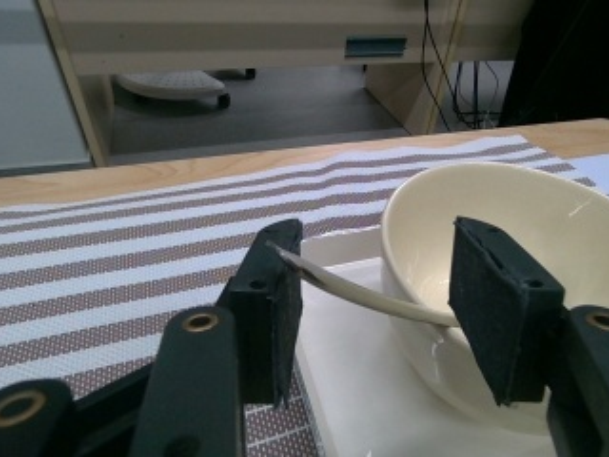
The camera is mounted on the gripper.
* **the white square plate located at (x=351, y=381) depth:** 17.7 centimetres
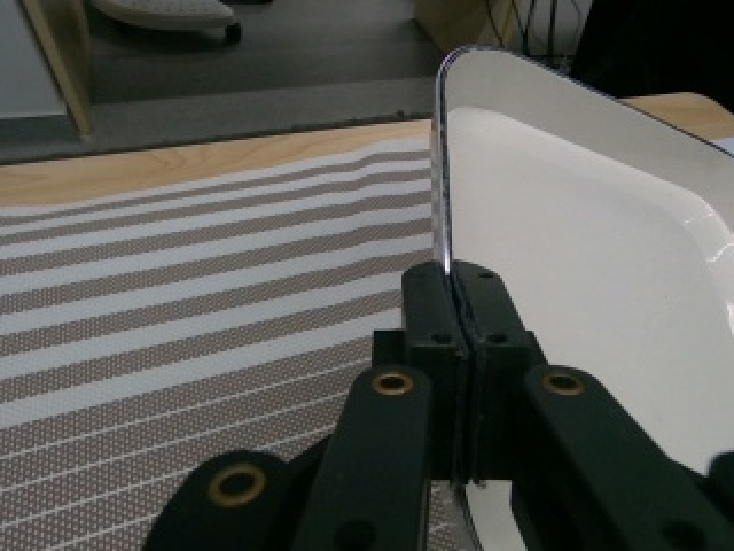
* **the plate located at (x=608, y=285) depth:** 15.7 centimetres
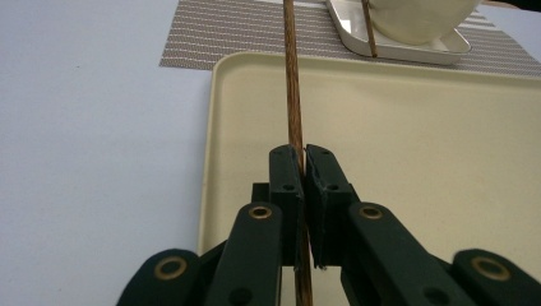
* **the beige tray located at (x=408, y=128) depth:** 22.4 centimetres
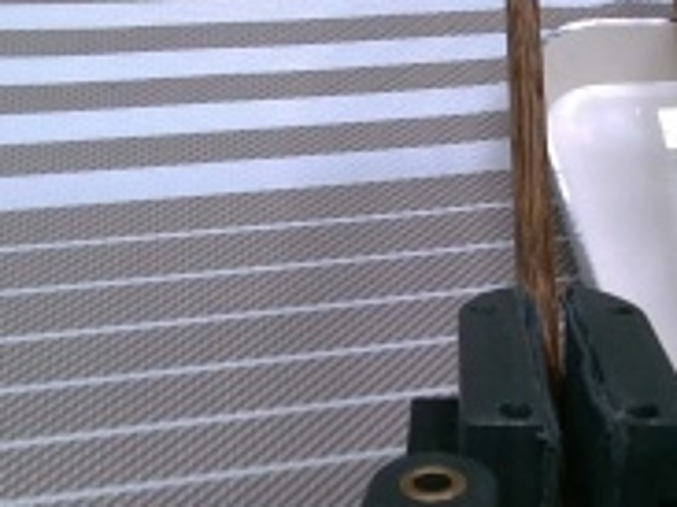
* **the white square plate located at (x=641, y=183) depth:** 21.0 centimetres
